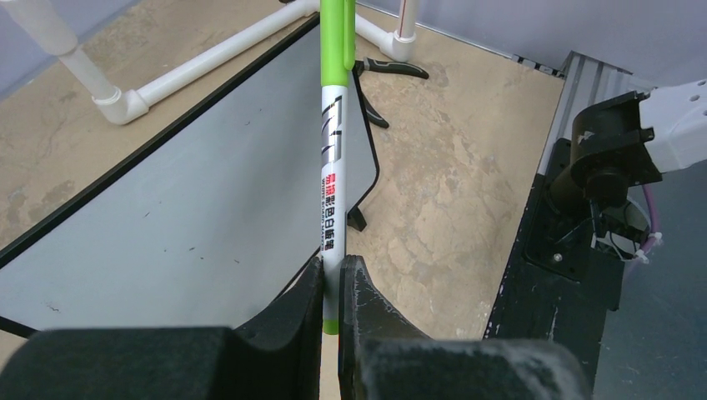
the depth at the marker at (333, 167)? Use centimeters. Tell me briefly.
Close to 13.6 cm.

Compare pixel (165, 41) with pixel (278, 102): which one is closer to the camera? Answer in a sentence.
Pixel (278, 102) is nearer the lens.

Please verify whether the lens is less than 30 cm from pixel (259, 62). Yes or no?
Yes.

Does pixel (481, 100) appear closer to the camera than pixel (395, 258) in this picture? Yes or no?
No.

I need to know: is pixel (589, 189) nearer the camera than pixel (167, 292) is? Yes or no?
No.

